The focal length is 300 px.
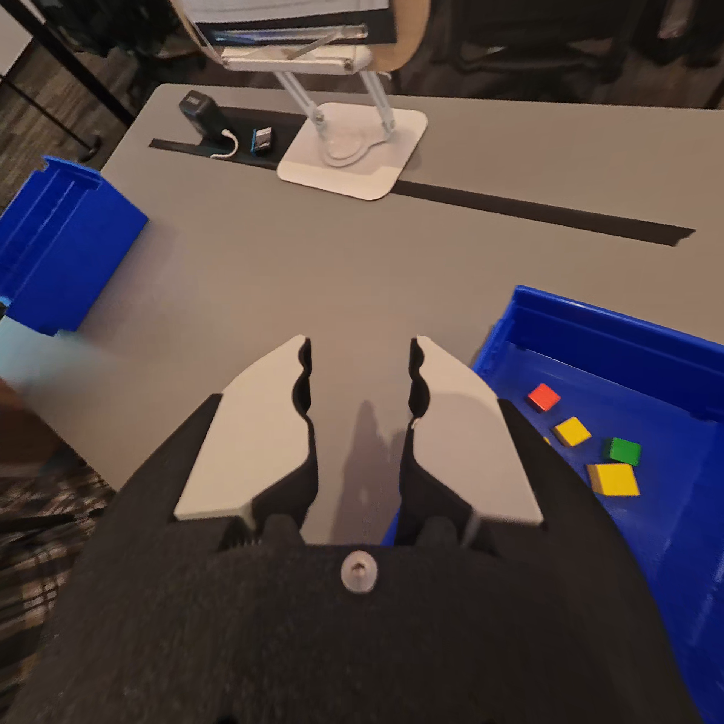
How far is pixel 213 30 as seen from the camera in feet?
1.218

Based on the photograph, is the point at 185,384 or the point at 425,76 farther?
the point at 425,76

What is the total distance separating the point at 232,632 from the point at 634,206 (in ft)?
1.615

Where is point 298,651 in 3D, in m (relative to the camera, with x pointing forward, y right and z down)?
(0.041, -0.009, 0.039)

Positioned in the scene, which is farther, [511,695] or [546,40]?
[546,40]

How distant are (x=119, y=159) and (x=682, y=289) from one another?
1049 millimetres

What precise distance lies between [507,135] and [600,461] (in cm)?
42.5

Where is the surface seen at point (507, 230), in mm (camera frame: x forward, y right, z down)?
(380, 182, -165)

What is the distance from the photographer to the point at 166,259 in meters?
0.559

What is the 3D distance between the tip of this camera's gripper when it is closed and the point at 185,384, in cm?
42.4

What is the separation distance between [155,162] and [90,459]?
0.613 metres

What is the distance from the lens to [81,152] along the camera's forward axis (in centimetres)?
240.2

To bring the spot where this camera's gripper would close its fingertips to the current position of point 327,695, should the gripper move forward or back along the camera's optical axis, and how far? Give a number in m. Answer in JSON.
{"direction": "back", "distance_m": 0.106}

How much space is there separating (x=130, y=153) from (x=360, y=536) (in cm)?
93.1

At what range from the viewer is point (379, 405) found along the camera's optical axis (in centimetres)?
36.9

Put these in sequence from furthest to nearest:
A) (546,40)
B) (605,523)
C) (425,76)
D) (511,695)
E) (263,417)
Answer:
(425,76), (546,40), (263,417), (605,523), (511,695)

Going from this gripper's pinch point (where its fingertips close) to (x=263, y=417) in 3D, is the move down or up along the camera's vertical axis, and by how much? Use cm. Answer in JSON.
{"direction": "down", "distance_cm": 2.5}

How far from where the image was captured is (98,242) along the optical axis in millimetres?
550

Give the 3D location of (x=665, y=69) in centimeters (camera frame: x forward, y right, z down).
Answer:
(116.7, 116.7, -112.3)

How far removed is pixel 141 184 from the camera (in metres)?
0.650

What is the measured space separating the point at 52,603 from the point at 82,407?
0.956ft

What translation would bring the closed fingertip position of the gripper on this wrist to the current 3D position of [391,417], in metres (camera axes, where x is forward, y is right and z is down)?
(0.217, 0.035, 0.076)

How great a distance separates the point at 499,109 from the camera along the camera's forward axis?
432mm

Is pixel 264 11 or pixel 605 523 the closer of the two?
pixel 605 523

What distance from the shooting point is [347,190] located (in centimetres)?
47.0

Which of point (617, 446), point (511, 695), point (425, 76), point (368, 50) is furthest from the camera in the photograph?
point (425, 76)

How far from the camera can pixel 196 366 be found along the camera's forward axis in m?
0.471
